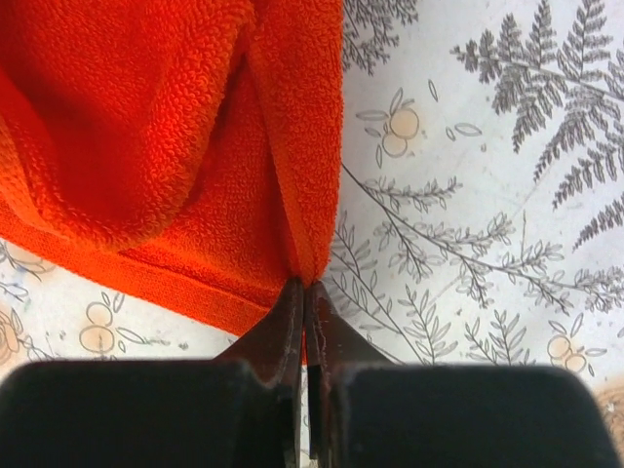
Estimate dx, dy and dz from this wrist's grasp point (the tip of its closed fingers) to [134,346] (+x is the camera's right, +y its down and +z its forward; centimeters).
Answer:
(-6.4, 2.3, 0.7)

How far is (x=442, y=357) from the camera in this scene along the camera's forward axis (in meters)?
0.16

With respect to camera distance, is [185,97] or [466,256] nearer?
[185,97]

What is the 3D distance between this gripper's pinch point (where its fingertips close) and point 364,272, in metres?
0.02

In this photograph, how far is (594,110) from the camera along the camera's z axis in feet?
0.47

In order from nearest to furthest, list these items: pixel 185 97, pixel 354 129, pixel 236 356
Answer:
pixel 236 356, pixel 185 97, pixel 354 129

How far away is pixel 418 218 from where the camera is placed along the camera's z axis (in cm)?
15.0

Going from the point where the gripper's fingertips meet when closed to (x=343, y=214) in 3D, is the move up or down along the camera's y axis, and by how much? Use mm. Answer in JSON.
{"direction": "up", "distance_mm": 26}

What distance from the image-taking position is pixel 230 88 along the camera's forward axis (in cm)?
13.2

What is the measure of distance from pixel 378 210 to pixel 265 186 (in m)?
0.04

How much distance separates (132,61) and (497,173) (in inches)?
4.95

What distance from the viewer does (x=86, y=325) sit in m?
0.15

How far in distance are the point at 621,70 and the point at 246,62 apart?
0.12 meters

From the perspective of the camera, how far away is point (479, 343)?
161 mm

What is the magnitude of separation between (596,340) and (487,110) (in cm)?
9.9

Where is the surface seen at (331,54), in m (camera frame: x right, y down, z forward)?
(0.006, -0.053, 0.126)

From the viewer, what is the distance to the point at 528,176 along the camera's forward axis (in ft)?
0.49

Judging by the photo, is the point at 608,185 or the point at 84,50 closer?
the point at 84,50

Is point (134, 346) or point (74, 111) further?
point (134, 346)

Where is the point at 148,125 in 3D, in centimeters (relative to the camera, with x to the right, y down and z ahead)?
(-5.0, -3.3, 12.8)

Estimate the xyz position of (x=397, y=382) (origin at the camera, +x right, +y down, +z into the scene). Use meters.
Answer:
(0.007, 0.012, 0.033)

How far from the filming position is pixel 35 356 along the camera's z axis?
0.15m

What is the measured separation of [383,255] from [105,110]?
0.10 metres

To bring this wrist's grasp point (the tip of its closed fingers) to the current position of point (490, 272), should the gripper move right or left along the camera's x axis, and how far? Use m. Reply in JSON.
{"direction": "right", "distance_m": 0.068}

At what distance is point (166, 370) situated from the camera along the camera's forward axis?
1.31 inches

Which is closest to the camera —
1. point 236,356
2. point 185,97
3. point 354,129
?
point 236,356

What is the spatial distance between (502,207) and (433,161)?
3.0 cm
